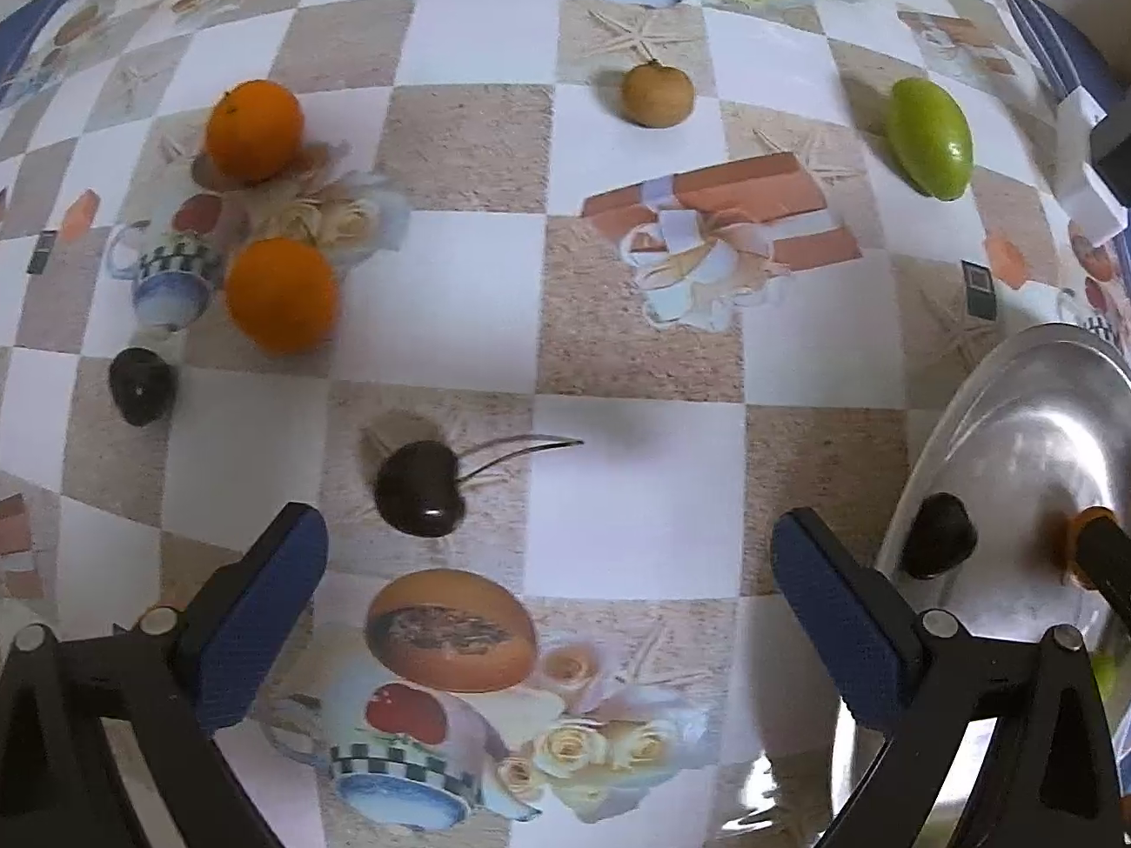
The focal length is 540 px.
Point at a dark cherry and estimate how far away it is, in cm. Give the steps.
Location: (416, 482)
Opposite edges: (410, 444), (425, 537)
Span in the image = √((425 - 410)² + (537 - 444)²) = 94 px
Real span ≈ 2.6 cm
Depth = focal length · real span / span in the image = 540 · 2.6 / 94 = 14.9 cm
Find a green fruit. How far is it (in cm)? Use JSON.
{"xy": [928, 132], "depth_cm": 16.1}
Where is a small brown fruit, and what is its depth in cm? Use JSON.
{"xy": [658, 97], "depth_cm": 17.1}
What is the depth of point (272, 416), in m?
0.163
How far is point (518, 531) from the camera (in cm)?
15.4
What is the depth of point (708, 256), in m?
0.175
